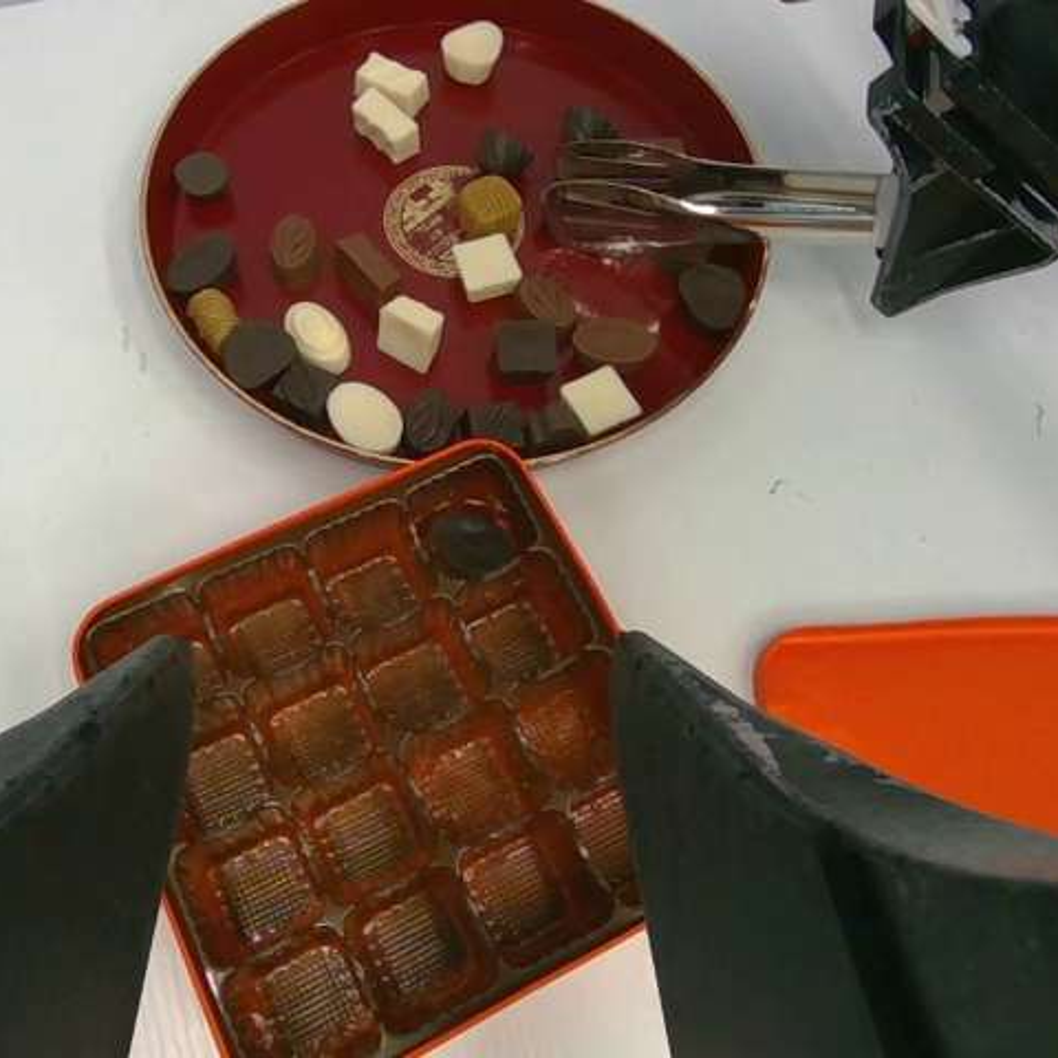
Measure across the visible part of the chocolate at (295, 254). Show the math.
Real size ≈ 3.7 cm
Edges: (287, 217), (303, 290)
Size in pixels = √((303 − 287)² + (290 − 217)²) = 75 px
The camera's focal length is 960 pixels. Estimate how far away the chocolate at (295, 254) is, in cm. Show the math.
Distance = focal length × real size / size in pixels = 960 × 3.7 / 75 = 47.4 cm
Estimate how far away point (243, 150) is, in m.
0.489
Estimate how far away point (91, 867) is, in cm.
9.9
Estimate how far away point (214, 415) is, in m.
0.437
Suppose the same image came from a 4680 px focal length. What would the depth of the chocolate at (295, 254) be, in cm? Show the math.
Distance = focal length × real size / size in pixels = 4680 × 3.7 / 75 = 230.9 cm
